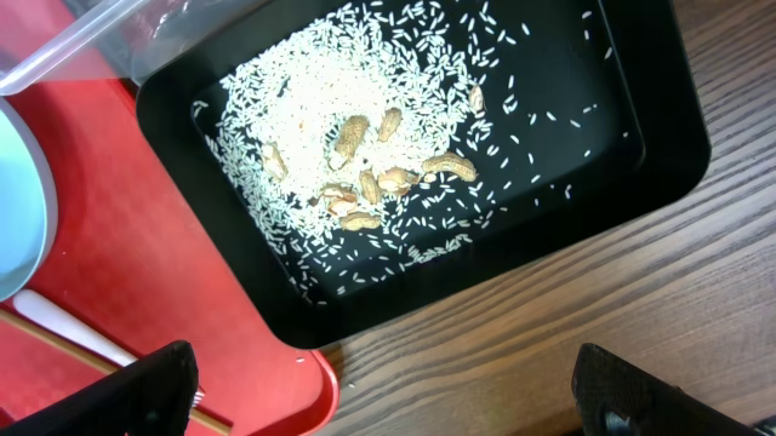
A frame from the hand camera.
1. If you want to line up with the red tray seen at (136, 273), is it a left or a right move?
left
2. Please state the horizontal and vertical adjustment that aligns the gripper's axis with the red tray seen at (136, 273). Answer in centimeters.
left 18.3, down 8.6
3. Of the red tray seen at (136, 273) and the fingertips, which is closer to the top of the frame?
the red tray seen at (136, 273)
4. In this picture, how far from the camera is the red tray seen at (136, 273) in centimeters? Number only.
28.7
